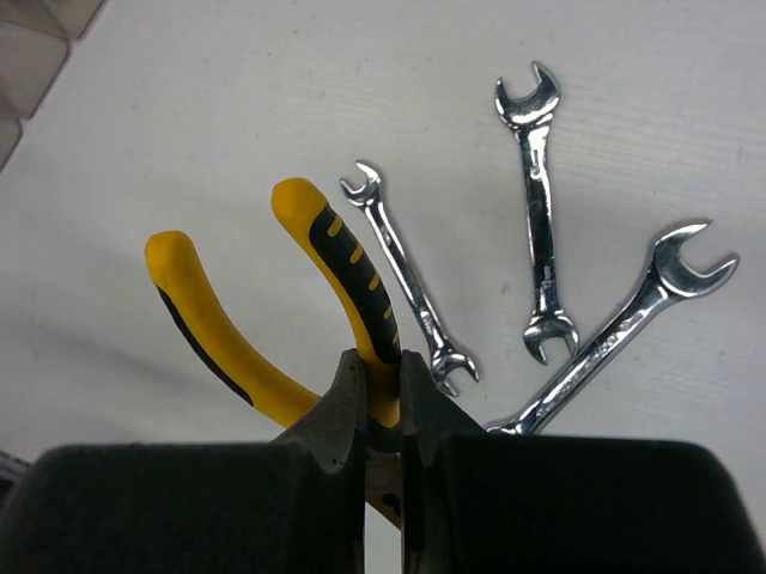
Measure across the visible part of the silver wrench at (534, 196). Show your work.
Actual size ≈ 13.0 cm
Endpoints: (527, 96), (546, 340)
Size in the image = √((546 - 527)² + (340 - 96)²) = 245 px
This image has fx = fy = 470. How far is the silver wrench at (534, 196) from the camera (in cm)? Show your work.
Distance from the camera = focal length × actual size / size in the image = 470 × 13.0 / 245 = 24.9 cm
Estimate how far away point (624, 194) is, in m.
0.24
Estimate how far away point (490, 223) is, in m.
0.26
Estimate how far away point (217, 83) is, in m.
0.29
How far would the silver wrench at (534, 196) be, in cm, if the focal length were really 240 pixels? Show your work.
Distance from the camera = focal length × actual size / size in the image = 240 × 13.0 / 245 = 12.7 cm
